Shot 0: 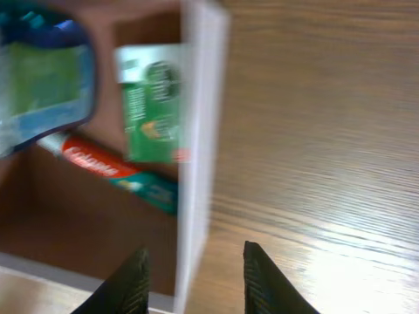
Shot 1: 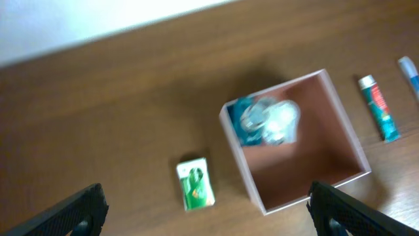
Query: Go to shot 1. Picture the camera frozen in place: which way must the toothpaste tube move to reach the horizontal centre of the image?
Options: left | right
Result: left
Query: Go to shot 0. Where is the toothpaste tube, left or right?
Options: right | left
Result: left
